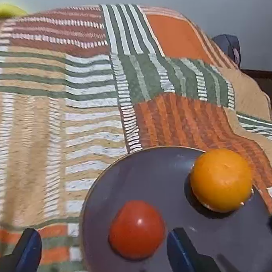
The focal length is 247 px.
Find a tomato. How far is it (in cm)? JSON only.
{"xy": [137, 229], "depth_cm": 18.0}
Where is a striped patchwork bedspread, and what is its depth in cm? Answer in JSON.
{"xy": [25, 136], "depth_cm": 27.3}
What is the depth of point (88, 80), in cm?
36.0
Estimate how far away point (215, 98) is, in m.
0.365
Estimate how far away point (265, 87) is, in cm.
160.7
